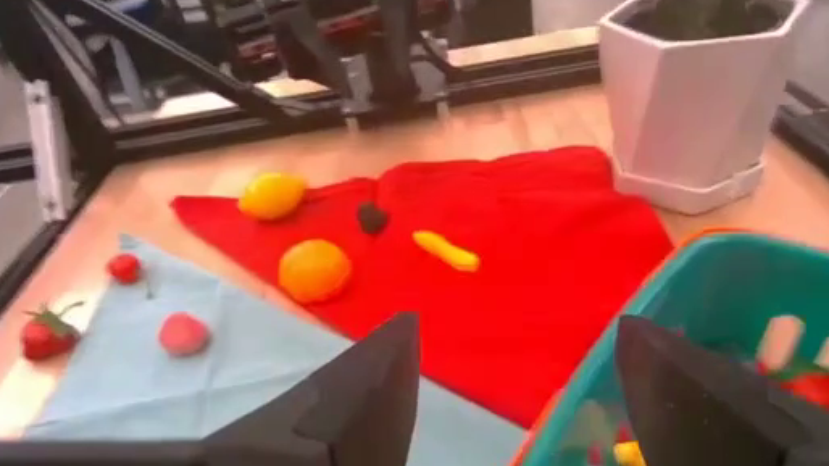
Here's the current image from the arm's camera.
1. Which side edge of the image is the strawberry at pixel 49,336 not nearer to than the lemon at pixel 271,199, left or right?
right
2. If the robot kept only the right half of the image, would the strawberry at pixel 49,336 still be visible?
no
